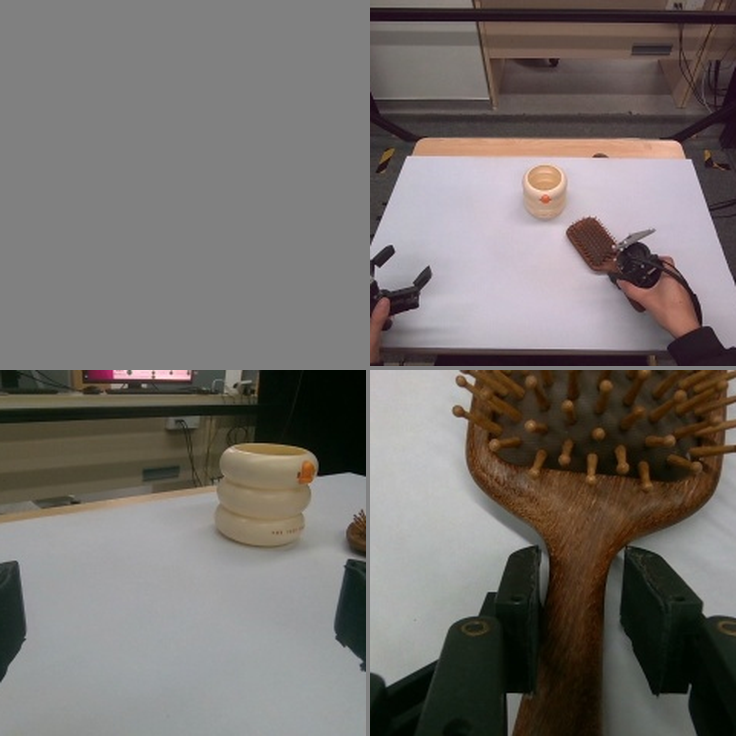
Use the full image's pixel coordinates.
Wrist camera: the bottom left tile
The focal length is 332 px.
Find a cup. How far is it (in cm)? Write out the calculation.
Pixel: (266, 494)
Endpoints: (216, 490), (310, 500)
Apparent size = √((310 − 216)² + (500 − 490)²) = 95 px
True size ≈ 10.0 cm
Depth = focal length × true size ÷ apparent size = 332 × 10.0 ÷ 95 = 34.9 cm
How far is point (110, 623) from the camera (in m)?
0.250
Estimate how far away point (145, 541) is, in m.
0.384
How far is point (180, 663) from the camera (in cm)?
21.4
